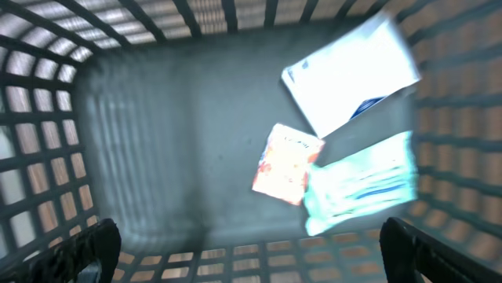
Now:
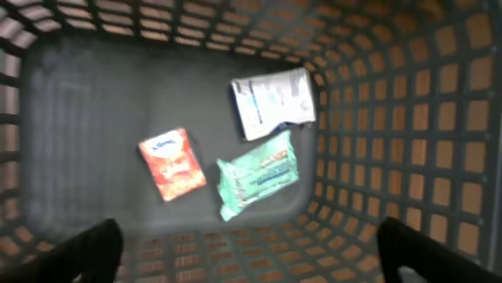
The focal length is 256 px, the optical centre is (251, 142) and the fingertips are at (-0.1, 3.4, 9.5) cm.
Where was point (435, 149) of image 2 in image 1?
out of view
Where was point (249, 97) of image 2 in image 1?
[307, 83]
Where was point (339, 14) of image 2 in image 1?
out of view
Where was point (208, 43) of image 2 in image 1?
[238, 23]
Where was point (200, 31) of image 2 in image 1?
[222, 11]
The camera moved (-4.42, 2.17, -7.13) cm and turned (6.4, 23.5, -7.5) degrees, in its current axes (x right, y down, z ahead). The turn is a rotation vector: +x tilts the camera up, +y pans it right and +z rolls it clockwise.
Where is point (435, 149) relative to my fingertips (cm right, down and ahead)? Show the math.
In image 1: out of view, so can't triangulate
Estimated depth: about 23.8 cm
Right of the camera: about 17.4 cm
Down from the camera: about 0.7 cm
Offset = (right, down, depth) - fingertips = (17.4, 0.7, 23.8) - (-0.1, 3.4, 9.5) = (17.5, -2.7, 14.3) cm
Is that point where the fingertips would close? no
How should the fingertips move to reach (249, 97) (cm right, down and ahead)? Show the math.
In image 1: (307, 83)
Lens distortion: small
With the camera's turn undone = (307, 83) rotated by (-6.4, -23.5, 7.5) degrees = (206, 114)
Parallax in x = 206 - 249 = -43 px
Pixels from centre = 206 - 251 = -45 px
Depth = (focal length * move right - pixels from centre * move ahead) / parallax = (256 * (-4.42) - (-45) * (-7.13)) / (-43) = (-1131.52 - 320.85) / (-43) = -1452.37 / (-43) = 33.8 cm
Right of the camera = (x - centre x) * depth / focal length = (249 - 251) * 33.8 / 256 = -0.3 cm
Down from the camera = (y - centre y) * depth / focal length = (97 - 142) * 33.8 / 256 = -5.9 cm
Offset = (right, down, depth) - fingertips = (-0.3, -5.9, 33.8) - (-0.1, 3.4, 9.5) = (-0.2, -9.3, 24.3) cm
Is that point where the fingertips would close? no
